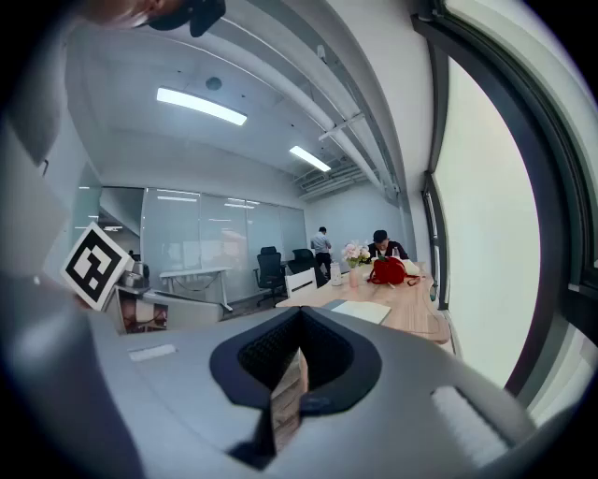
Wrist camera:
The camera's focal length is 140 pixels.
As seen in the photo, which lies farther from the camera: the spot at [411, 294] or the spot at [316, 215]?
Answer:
the spot at [316, 215]
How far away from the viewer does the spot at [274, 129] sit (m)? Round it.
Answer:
2.4 metres
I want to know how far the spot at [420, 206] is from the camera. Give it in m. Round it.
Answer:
2.0 metres
